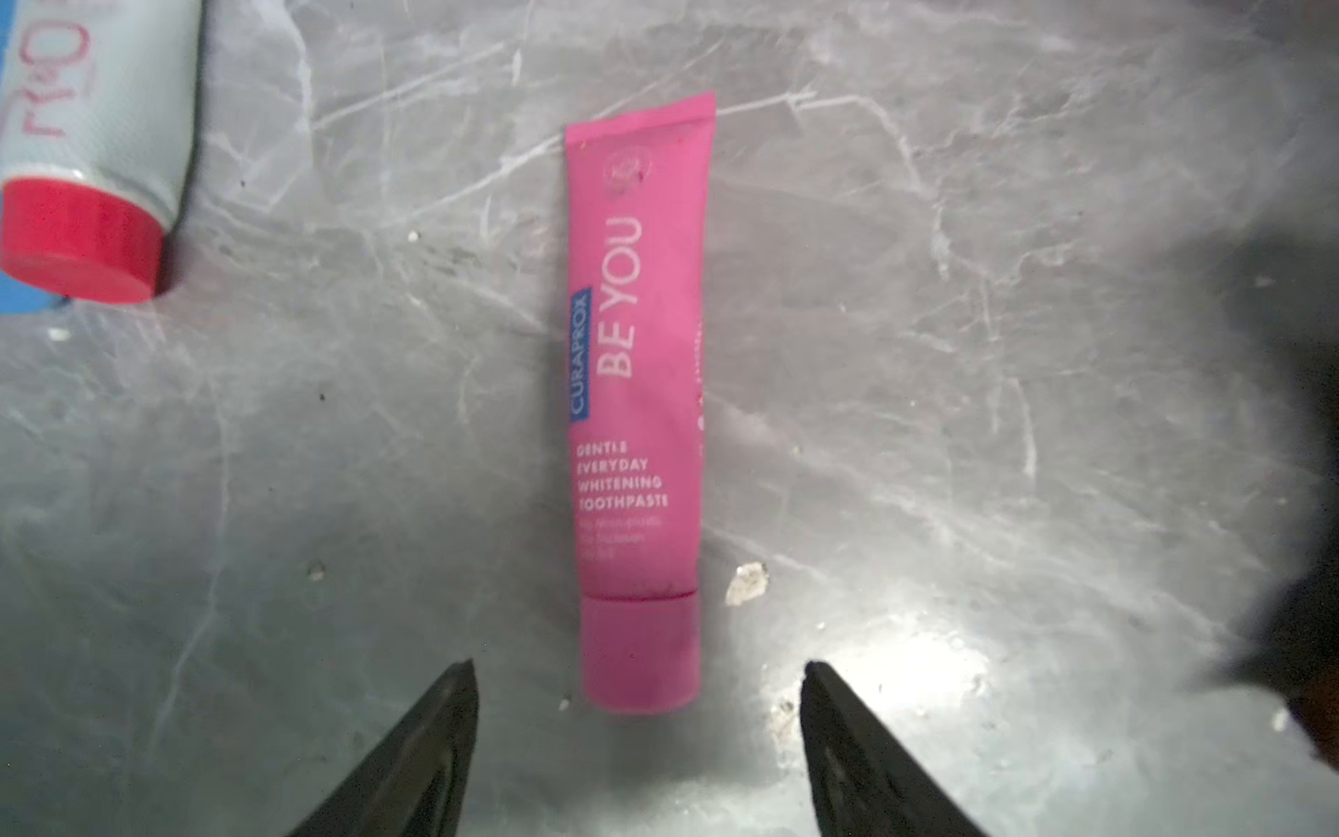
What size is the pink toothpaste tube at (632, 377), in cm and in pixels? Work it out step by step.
Actual size: about 15.2 cm
Edges: (624, 712), (640, 112)
Size in the image = sqrt((640 - 624)^2 + (712 - 112)^2) = 600 px
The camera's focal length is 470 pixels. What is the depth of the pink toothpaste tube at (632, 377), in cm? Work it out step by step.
Distance from the camera = focal length * actual size / size in the image = 470 * 15.2 / 600 = 11.9 cm
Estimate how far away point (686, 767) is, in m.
0.124
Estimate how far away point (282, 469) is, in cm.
13.4
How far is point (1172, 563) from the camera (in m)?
0.131
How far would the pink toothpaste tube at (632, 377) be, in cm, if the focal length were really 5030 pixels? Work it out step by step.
Distance from the camera = focal length * actual size / size in the image = 5030 * 15.2 / 600 = 127.4 cm
